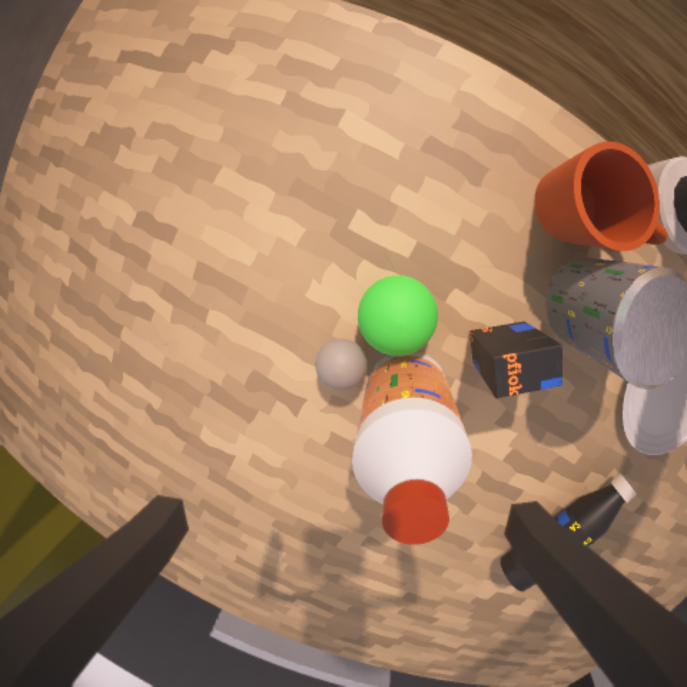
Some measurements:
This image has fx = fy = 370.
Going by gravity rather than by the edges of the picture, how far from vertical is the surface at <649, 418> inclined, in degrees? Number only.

90

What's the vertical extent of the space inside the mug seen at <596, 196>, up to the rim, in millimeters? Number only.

76

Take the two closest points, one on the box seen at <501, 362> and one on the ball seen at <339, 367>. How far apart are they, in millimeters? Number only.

83

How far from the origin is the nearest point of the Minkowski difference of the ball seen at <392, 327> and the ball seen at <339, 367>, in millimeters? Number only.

10

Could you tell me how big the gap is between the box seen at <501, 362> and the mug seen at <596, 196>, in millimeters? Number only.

68

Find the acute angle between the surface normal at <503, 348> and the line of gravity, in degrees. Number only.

89

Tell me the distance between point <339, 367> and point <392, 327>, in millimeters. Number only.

53

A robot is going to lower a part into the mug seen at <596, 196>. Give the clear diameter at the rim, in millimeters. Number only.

60

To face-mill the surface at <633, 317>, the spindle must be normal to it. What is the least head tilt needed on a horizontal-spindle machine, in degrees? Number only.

88

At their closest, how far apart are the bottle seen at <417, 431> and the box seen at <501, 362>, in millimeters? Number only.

25

